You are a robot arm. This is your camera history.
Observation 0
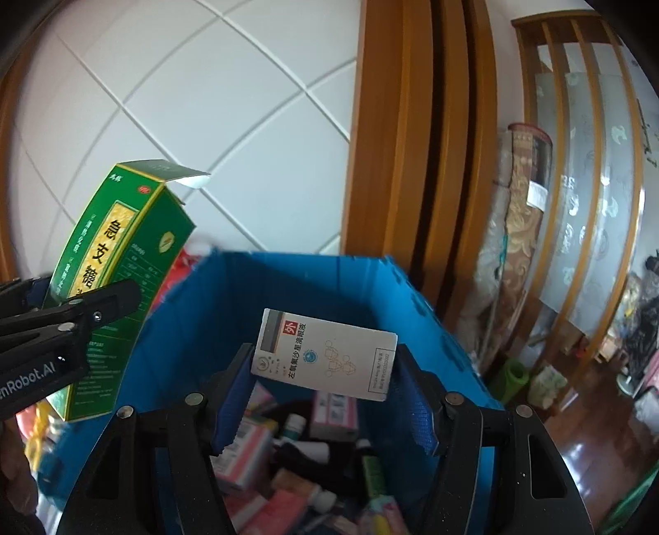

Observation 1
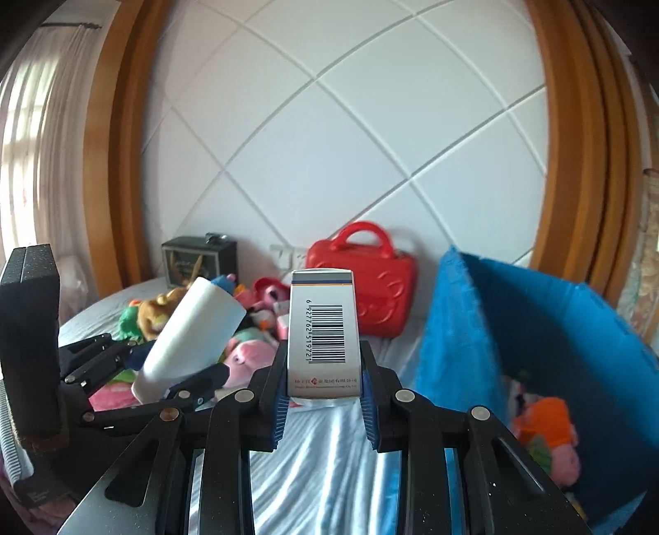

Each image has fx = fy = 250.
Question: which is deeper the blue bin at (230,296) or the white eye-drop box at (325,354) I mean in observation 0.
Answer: The blue bin is further away.

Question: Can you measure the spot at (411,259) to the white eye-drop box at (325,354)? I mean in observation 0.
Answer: Around 673 mm, point to point.

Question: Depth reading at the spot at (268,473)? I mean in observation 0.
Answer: Roughly 297 mm from the viewpoint.

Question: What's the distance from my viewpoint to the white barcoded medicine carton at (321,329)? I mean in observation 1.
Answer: It's 112 mm away.

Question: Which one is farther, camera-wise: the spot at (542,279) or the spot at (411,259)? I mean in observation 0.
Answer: That's the spot at (542,279).

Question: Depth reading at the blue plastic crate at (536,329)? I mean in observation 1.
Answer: 462 mm, roughly.

